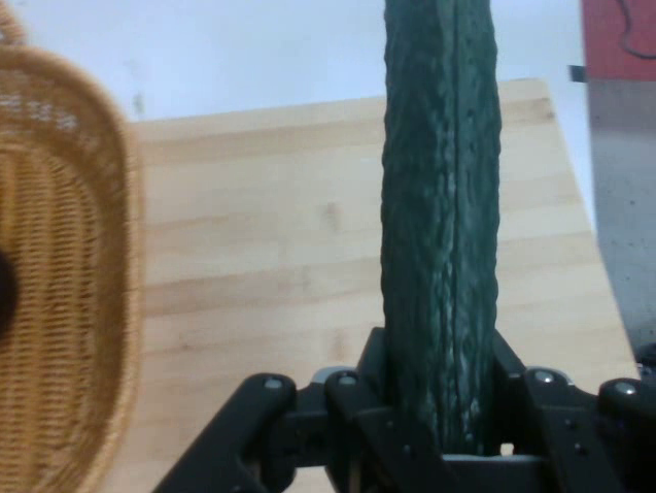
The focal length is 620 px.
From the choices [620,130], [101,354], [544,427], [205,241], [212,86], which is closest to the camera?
[544,427]

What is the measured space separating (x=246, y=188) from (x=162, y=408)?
170mm

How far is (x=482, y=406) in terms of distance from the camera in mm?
146

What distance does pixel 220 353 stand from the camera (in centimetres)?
42.2

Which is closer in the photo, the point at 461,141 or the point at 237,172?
the point at 461,141

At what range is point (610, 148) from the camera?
127.2cm

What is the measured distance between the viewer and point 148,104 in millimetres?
500

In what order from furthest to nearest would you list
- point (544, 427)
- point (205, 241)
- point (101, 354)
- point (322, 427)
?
point (205, 241), point (101, 354), point (322, 427), point (544, 427)

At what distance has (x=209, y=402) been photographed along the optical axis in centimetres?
40.9

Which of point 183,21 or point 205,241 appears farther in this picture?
point 183,21

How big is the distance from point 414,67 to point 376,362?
0.072 meters

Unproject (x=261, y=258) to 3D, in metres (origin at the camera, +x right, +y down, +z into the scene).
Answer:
(-0.048, 0.009, 0.450)

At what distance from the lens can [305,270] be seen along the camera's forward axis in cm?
44.6

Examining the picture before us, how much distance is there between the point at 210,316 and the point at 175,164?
0.414 feet

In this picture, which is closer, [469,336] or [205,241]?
[469,336]

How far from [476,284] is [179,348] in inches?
12.35

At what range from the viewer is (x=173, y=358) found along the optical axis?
0.421m

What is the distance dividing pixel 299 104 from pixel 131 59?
0.145 m

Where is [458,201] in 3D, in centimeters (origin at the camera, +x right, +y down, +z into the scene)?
(3.1, -1.1, 14.7)

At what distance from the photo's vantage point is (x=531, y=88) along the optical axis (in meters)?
0.510

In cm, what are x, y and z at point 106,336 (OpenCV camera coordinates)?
(-14.1, 5.8, 40.1)

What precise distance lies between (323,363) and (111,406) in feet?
0.451

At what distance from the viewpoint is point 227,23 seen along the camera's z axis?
531 mm
